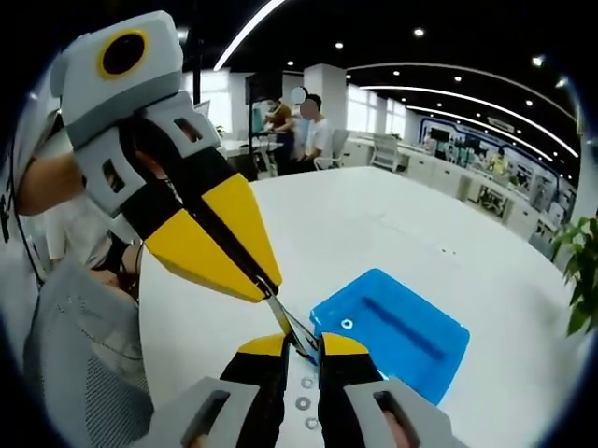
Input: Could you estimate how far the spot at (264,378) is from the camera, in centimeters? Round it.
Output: 6 cm.
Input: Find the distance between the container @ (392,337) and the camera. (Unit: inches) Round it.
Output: 9 in or so.
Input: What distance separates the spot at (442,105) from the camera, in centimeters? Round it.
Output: Around 337 cm.
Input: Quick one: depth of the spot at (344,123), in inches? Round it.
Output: 142 in or so.
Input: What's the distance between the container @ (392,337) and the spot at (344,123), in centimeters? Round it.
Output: 431 cm
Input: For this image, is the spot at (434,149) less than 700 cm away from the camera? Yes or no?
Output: yes
